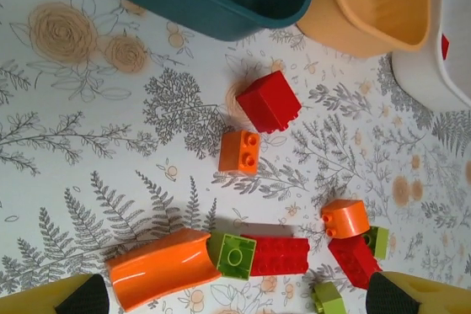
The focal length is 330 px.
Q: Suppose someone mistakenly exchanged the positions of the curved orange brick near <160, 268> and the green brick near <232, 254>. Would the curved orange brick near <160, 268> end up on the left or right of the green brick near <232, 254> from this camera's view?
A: Right.
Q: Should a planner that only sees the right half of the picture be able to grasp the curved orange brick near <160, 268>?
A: No.
